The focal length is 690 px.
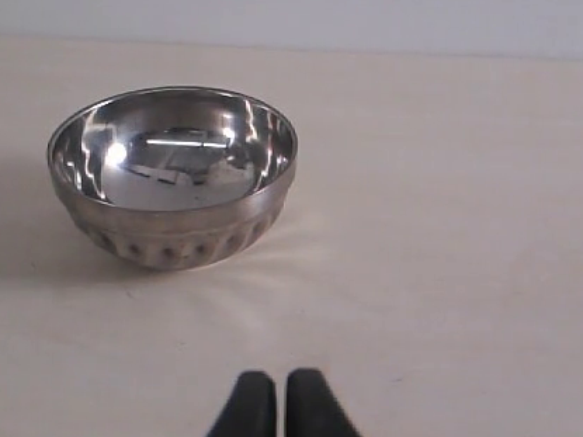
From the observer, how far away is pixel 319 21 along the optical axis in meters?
0.652

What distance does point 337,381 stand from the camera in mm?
334

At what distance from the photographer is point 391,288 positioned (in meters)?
0.390

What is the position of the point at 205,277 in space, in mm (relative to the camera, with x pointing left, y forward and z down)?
(49, 395, 34)

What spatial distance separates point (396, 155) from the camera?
510mm

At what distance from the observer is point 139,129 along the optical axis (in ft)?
1.400

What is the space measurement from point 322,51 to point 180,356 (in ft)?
1.328

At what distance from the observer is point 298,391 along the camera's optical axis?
0.355ft

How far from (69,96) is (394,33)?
0.978 ft

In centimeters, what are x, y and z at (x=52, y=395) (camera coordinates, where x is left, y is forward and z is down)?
(11.2, 32.4, 8.3)

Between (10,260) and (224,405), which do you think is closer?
(224,405)

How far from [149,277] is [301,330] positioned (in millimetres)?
96

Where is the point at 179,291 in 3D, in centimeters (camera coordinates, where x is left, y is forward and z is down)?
(6.3, 38.5, 4.1)

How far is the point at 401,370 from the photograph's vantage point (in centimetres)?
34.1

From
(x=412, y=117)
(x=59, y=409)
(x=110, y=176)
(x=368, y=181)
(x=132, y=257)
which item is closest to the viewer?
(x=59, y=409)

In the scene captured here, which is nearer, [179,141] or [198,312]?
[198,312]

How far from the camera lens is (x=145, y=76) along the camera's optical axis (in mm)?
615

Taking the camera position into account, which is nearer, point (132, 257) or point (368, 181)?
point (132, 257)

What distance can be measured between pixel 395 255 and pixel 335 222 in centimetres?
4.7

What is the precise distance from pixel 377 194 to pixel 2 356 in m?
0.252

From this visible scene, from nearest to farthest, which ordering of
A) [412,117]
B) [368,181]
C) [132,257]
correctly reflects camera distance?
[132,257], [368,181], [412,117]

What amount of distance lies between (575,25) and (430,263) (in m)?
0.349

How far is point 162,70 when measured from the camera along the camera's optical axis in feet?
2.048
